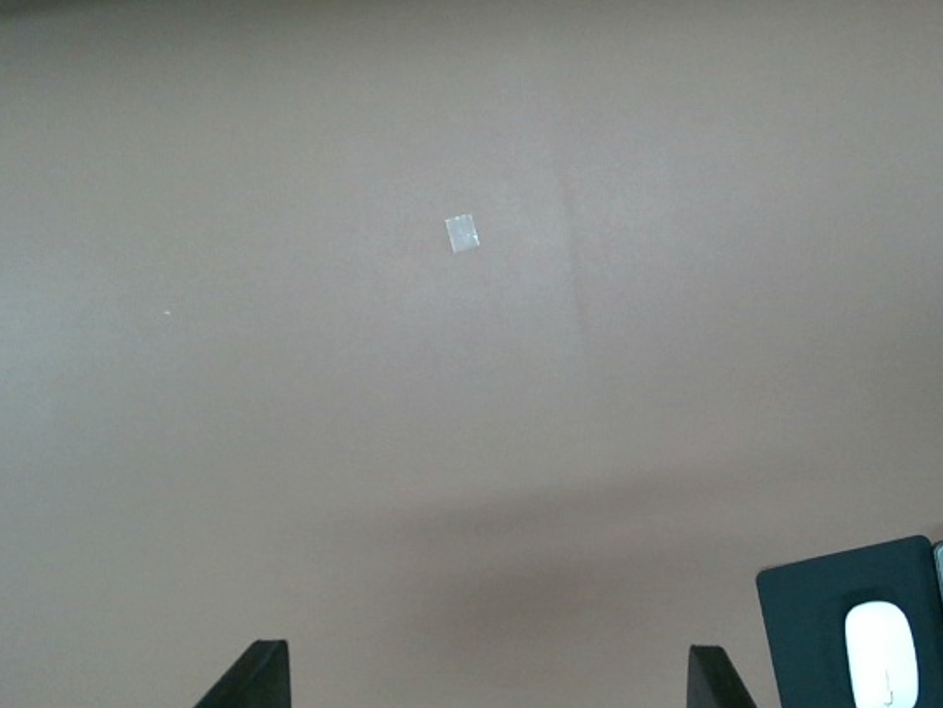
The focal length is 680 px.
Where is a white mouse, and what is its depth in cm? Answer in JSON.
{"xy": [881, 660], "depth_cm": 61.6}
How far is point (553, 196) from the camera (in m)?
0.594
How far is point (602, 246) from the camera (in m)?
0.597
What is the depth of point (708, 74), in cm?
57.9
